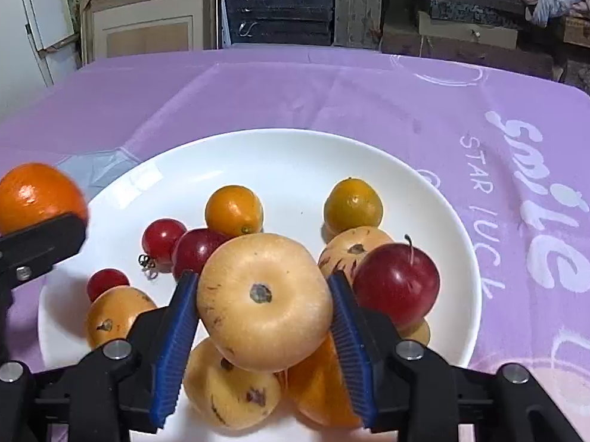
1. The dark fruit @ (398, 280) is staying where it is; to get the white plate @ (292, 167) there, must it go farther from the camera or closer to it?
closer
2. To be at the large pale yellow-tan apple-shaped fruit @ (266, 310), must the white plate @ (292, 167) go farther from the camera or closer to it?
closer
3. With the gripper camera view in mind, would the large pale yellow-tan apple-shaped fruit @ (266, 310) be wider than 2 cm? Yes or no?
yes
